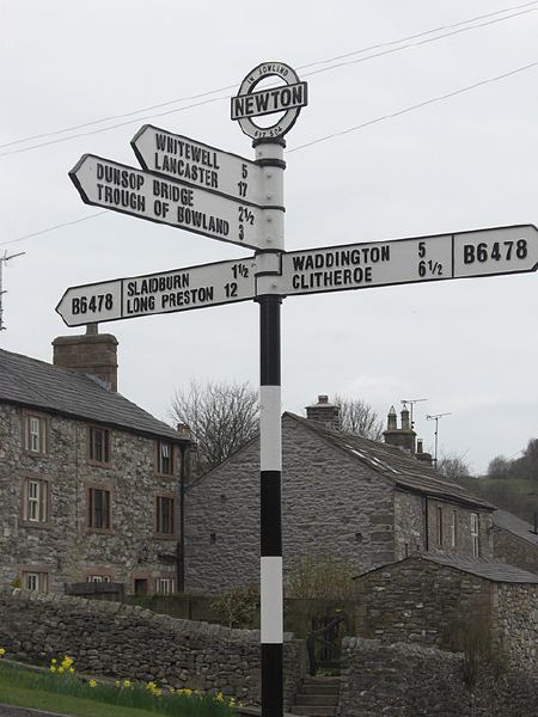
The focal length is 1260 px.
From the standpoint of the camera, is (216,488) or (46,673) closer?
(46,673)

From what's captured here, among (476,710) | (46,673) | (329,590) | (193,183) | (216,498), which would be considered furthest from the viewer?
(216,498)

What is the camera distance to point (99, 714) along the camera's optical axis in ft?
42.7

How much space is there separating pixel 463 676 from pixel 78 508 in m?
13.5

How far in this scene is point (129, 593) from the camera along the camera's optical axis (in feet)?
114

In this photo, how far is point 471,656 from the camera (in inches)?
931

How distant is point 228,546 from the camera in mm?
37812

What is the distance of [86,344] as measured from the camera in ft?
132

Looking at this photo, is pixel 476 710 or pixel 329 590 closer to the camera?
pixel 476 710

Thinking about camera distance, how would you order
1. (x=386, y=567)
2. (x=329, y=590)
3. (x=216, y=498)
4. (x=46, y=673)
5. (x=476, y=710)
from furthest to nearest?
(x=216, y=498) → (x=329, y=590) → (x=386, y=567) → (x=476, y=710) → (x=46, y=673)

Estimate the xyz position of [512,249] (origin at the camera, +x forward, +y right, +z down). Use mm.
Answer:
(7559, 1464, -658)

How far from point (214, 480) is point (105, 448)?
4.58 metres

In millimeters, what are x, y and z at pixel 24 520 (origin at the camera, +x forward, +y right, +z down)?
(30906, -6017, 3987)

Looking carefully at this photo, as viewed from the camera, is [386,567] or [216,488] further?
[216,488]

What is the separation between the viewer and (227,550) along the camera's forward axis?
37.8 metres

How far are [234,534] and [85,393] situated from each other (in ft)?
20.3

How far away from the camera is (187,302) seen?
8.29 meters

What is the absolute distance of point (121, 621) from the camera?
75.6 feet

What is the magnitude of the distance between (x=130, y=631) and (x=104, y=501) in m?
11.7

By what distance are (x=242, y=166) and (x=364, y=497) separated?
28.0 metres

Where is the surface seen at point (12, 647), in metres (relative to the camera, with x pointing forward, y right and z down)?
(22.58, -4.61, 5.19)

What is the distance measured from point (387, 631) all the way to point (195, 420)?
37286 millimetres

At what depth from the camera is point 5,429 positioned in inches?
1203
